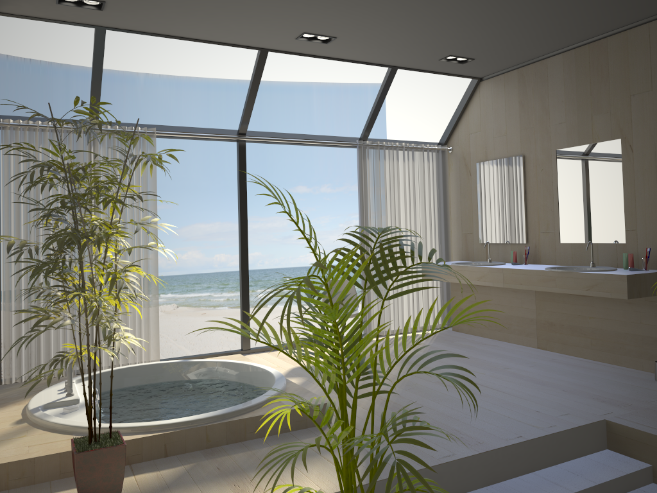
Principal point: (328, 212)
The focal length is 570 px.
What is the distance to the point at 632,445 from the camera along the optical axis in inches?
125

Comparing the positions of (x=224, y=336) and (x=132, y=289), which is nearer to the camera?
(x=132, y=289)

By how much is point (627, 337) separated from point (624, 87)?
203 centimetres

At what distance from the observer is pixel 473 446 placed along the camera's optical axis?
2.97 m

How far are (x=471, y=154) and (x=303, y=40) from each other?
2.49 m

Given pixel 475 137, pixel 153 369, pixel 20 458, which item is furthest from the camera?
pixel 475 137

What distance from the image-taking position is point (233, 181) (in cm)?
1586

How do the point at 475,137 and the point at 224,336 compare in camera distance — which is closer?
the point at 475,137

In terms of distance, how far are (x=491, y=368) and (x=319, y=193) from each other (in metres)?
12.1

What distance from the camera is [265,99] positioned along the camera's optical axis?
638 inches

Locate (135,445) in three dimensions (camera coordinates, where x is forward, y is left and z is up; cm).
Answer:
(287, 97, -117)

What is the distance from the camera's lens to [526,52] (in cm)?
528

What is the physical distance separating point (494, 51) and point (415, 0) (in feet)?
4.92

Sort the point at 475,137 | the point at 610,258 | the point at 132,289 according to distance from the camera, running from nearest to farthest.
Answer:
the point at 132,289 < the point at 610,258 < the point at 475,137

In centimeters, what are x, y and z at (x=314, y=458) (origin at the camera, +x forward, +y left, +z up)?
(287, 7, -124)

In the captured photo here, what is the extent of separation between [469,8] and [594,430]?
2.94 metres

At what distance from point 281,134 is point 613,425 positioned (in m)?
3.81

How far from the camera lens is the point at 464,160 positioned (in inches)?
251

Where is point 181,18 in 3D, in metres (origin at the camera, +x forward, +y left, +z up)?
(4.22, 1.09, 1.44)

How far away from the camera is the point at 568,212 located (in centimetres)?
516

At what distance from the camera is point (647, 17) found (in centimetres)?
445

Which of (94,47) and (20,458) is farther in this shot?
(94,47)

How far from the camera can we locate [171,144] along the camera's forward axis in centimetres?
1535
